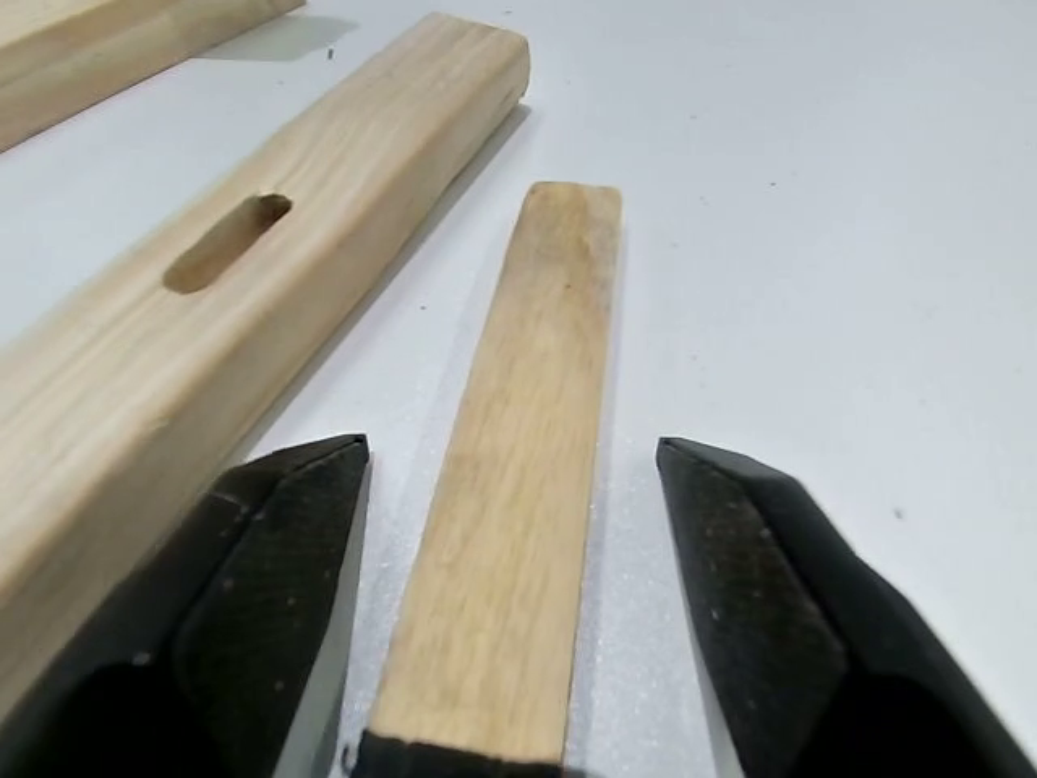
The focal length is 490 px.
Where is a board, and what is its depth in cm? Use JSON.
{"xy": [132, 393], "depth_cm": 8.3}
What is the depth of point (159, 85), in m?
0.183
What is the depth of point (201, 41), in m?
0.195
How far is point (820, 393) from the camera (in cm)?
11.6
